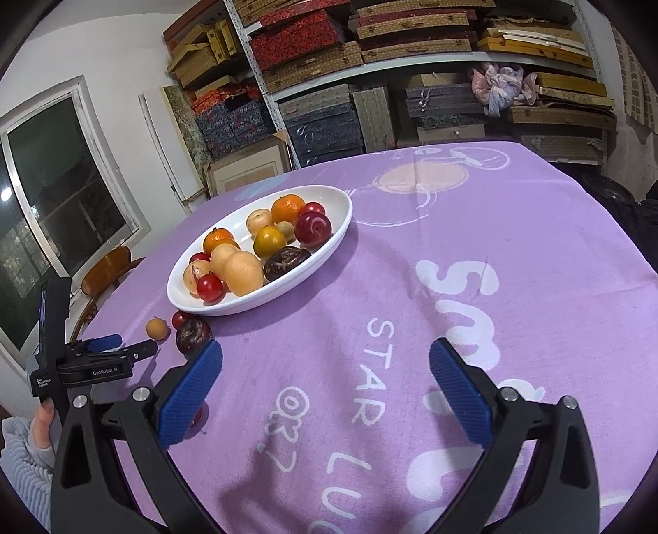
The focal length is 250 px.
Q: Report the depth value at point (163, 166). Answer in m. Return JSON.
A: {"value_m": 1.242}
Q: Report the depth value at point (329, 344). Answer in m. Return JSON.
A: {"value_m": 0.189}
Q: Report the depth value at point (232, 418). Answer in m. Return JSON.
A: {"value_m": 0.158}
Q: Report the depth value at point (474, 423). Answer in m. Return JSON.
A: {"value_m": 0.062}
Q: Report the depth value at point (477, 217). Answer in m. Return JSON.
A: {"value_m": 0.251}
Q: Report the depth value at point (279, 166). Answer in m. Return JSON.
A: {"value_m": 1.298}
